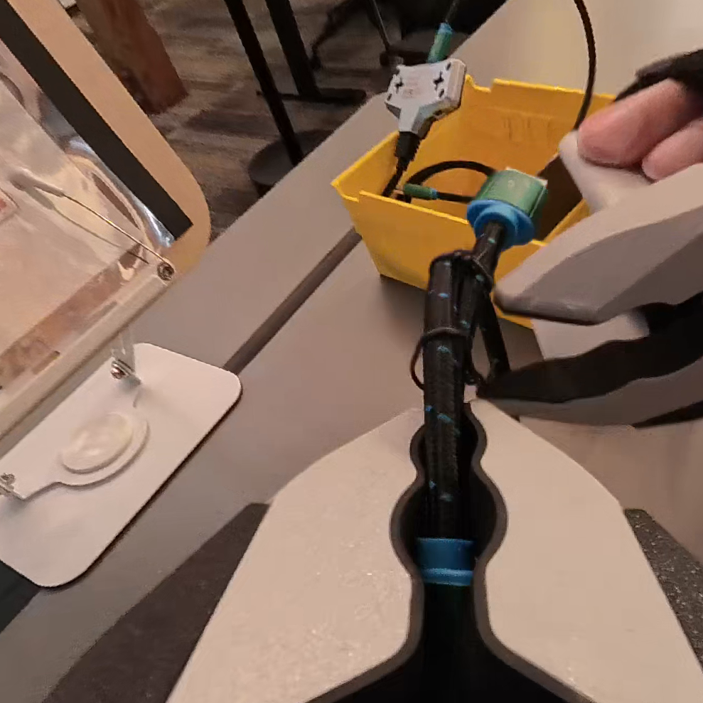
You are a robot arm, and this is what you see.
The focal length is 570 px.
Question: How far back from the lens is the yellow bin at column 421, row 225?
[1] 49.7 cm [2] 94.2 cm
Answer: 1

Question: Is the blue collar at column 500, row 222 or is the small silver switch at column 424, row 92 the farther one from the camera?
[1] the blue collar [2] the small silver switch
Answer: 2

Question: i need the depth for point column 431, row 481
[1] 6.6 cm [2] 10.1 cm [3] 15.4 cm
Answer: 2

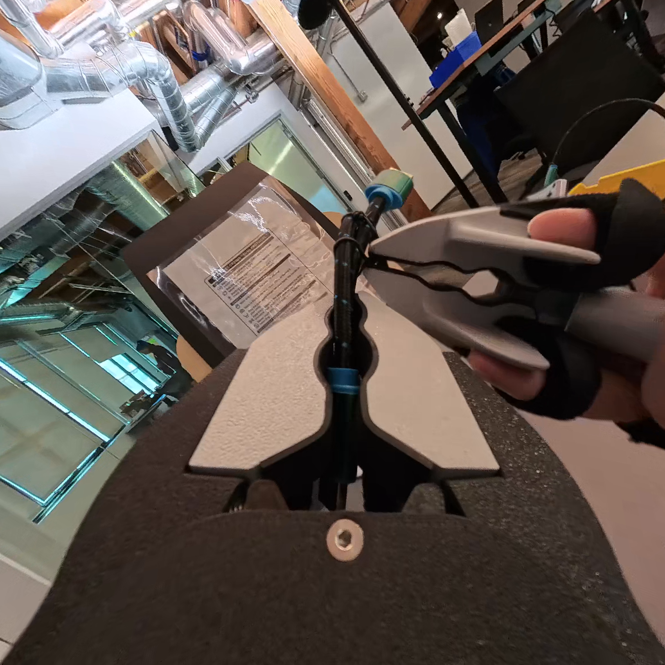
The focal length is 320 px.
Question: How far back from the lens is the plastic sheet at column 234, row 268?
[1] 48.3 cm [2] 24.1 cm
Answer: 1

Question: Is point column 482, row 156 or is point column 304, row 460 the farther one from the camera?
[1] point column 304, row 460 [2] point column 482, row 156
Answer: 2

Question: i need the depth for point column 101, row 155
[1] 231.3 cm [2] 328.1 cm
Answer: 1

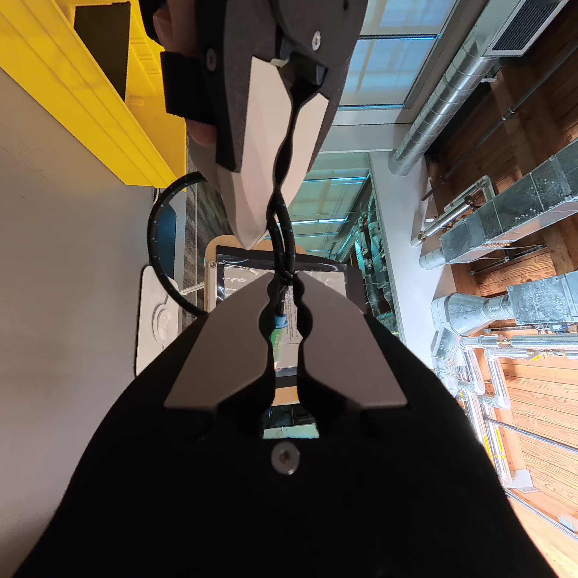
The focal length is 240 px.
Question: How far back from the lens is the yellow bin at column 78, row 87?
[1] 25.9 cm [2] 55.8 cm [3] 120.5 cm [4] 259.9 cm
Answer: 1

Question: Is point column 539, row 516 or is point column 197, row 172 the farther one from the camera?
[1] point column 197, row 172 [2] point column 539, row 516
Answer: 2

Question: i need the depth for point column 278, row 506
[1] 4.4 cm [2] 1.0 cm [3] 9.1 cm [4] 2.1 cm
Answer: 1

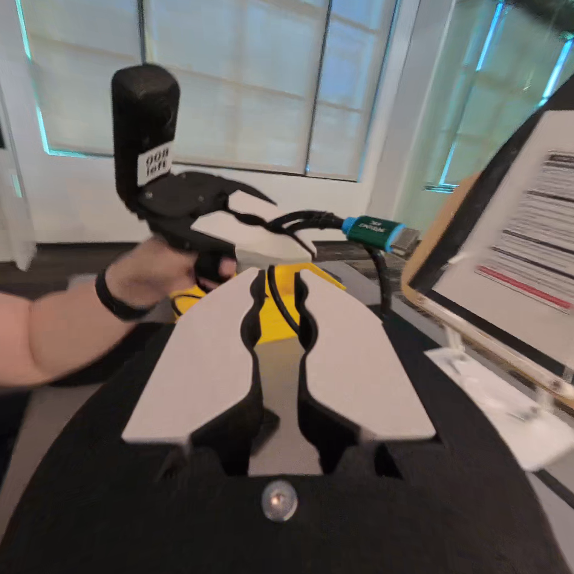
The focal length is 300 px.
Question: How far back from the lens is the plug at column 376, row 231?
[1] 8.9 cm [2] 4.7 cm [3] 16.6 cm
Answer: 3

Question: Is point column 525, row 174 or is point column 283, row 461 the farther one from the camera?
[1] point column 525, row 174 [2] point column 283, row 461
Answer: 1

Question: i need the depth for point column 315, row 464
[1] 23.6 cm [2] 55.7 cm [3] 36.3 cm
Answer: 3

